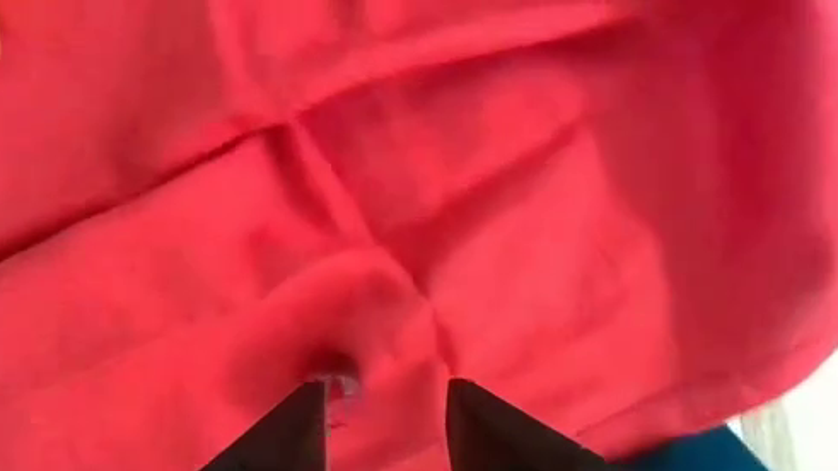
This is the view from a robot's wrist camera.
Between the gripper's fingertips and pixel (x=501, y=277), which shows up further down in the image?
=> the gripper's fingertips
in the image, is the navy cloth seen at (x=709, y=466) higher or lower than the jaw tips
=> lower
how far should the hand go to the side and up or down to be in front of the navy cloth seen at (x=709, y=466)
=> right 10.3 cm; down 5.0 cm
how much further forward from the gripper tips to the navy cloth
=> 4.6 cm
